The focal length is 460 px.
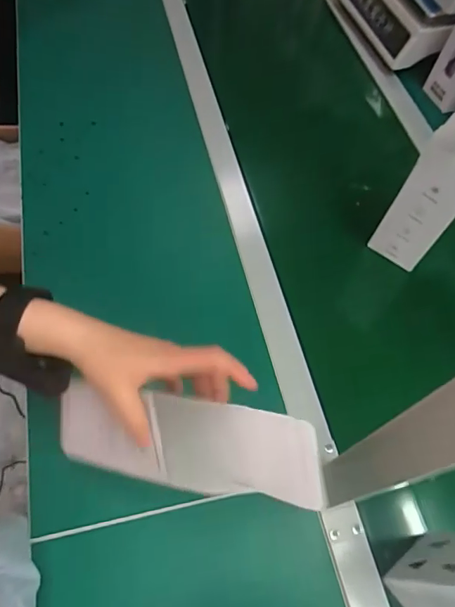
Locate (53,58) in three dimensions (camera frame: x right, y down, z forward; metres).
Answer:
(-0.384, -0.542, 0.990)

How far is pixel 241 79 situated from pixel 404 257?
3.326 feet

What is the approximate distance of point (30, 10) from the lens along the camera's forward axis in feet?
3.30

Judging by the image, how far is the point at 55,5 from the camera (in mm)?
1020

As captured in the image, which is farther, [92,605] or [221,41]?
[221,41]

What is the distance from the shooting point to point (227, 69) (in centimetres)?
142.1

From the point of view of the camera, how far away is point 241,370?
0.34m

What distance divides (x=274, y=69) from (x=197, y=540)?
4.322 ft

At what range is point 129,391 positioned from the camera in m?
0.34

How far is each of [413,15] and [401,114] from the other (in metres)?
0.17

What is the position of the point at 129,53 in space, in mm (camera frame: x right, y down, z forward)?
(-213, -542, 980)

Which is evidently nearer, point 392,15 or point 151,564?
point 151,564

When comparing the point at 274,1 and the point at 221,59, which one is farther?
the point at 221,59

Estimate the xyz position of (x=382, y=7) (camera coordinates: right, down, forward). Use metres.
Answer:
(0.301, -0.576, 0.897)

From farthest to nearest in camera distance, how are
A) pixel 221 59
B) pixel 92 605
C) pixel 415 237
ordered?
pixel 221 59, pixel 415 237, pixel 92 605

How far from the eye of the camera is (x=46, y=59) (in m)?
1.00

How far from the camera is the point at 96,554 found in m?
0.47

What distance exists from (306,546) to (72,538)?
0.24 metres

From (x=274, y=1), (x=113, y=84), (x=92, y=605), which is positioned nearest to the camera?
(x=92, y=605)

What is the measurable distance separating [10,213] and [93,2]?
550 mm

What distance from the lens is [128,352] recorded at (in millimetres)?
343

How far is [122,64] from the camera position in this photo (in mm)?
964

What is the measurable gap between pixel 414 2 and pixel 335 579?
930 mm
